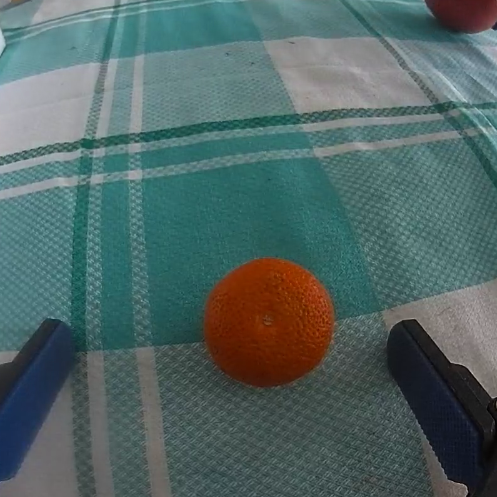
**Would a ruler show the orange as wider than 1 centimetre? Write 1 for yes and 0 for no.**
1

**Tell me the distance from the viewpoint to the orange. In centimeters, please. Round it. Don't use digits.**
Nine centimetres.

**I want to know how far the red apple is from the camera. In centimeters, please. Round it. Don't use digits.**
Twenty-one centimetres.

